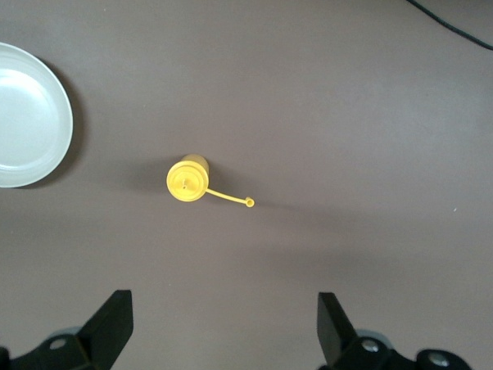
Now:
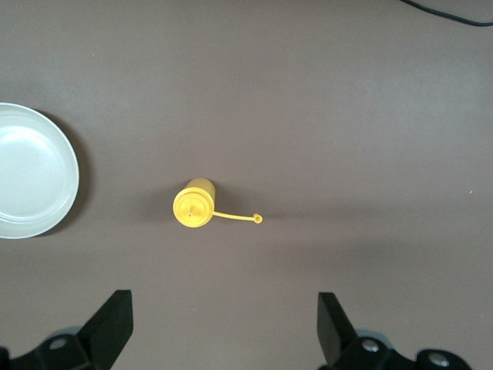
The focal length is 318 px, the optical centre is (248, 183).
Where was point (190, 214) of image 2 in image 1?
[184, 186]
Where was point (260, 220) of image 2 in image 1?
[251, 204]
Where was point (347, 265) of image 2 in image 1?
[327, 263]
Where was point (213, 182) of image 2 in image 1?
[208, 161]
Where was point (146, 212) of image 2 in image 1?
[136, 181]
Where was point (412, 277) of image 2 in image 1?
[386, 284]
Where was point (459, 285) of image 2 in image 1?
[429, 297]
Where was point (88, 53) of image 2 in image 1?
[100, 7]
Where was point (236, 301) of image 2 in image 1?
[212, 283]
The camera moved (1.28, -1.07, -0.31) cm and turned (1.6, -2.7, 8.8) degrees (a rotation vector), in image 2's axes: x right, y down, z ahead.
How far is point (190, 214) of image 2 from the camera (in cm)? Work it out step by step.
Same point in image 1: (184, 186)
Lens distortion: small
Without the rotation = (184, 186) rotated by (-1.6, 2.7, -8.8) degrees = (201, 203)
Shift in x = 201 - 190 = 11 px
Pixels from centre = 201 - 248 = -47 px
Depth = (focal length * move right - pixels from centre * move ahead) / shift = (318 * 1.28 - (-47) * (-0.31)) / 11 = (407.04 - 14.57) / 11 = 392.47 / 11 = 35.7 cm
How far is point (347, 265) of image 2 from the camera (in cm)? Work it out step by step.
Same point in image 1: (327, 263)
Lens distortion: small
Without the rotation = (327, 263) rotated by (-1.6, 2.7, -8.8) degrees = (356, 259)
Shift in x = 356 - 347 = 9 px, too small to triangulate
Depth by eye ≈ 53.6 cm
